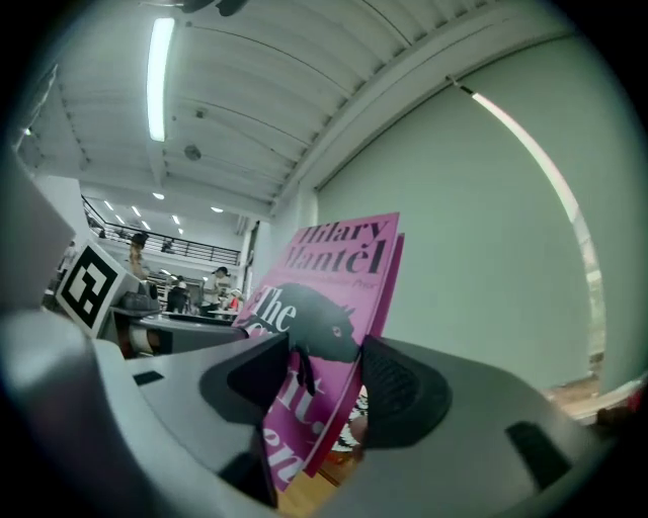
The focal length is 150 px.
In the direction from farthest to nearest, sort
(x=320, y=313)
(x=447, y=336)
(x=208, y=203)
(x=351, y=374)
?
(x=208, y=203) > (x=447, y=336) > (x=320, y=313) > (x=351, y=374)

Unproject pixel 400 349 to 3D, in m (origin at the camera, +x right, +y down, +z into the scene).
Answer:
(0.037, 0.044, 0.065)

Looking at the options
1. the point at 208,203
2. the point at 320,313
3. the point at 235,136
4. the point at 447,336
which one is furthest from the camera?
the point at 208,203

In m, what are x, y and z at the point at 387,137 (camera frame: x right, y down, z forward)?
(0.506, -1.034, 1.014)

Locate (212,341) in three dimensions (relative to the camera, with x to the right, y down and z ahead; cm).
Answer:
(-9.4, 6.6, 9.9)

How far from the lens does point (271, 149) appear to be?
1526mm

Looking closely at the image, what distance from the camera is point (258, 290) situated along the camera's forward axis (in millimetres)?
142

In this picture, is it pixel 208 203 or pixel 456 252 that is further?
pixel 208 203

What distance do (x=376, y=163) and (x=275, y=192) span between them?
1.731m

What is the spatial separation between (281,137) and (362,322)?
78.59 inches

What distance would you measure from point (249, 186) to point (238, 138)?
0.833 meters

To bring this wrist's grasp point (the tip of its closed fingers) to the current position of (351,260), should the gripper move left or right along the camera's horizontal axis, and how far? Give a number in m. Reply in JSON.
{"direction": "right", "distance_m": 0.027}

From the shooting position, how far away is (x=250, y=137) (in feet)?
4.363

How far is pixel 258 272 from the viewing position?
2.626m

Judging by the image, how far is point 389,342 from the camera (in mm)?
74

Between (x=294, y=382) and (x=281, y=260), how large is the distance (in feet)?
0.355

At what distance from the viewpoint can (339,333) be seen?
0.095 metres

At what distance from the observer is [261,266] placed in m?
2.528

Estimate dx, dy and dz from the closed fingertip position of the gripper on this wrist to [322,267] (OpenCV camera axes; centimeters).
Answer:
(0.4, -4.8, 1.8)

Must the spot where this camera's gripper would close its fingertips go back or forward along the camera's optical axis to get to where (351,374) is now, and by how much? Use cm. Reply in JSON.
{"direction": "back", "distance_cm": 2.8}

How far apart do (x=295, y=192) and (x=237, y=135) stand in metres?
0.987

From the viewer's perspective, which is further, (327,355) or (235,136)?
(235,136)

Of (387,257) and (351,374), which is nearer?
(351,374)

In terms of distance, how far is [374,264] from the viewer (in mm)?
108

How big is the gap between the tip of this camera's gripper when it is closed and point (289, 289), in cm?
4.3

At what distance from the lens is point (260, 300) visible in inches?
5.27

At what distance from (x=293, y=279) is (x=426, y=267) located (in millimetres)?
760
